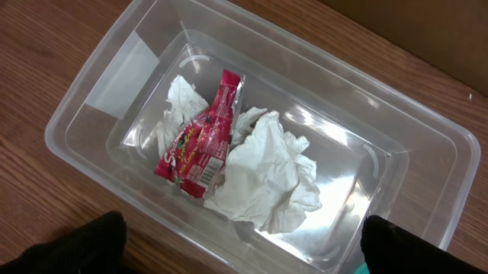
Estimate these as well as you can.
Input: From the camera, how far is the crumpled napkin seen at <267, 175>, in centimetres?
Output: 26.5 centimetres.
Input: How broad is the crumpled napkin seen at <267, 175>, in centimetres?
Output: 10.3 centimetres.
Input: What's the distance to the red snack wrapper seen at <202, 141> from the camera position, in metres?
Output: 0.267 metres.
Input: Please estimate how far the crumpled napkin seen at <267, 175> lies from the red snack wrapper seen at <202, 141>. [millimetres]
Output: 79 millimetres.
